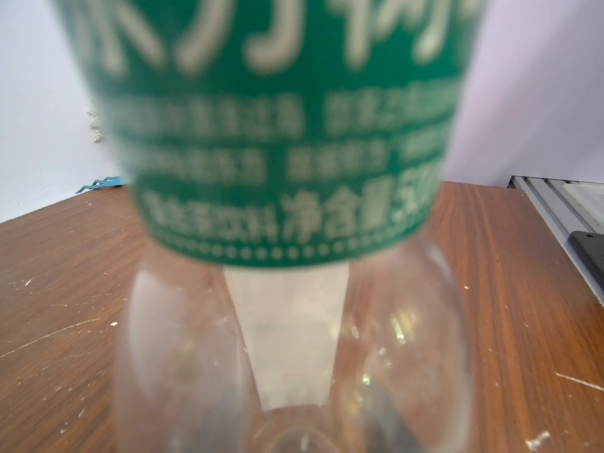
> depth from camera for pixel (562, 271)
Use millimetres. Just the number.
259
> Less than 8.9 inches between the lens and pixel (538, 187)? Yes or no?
no
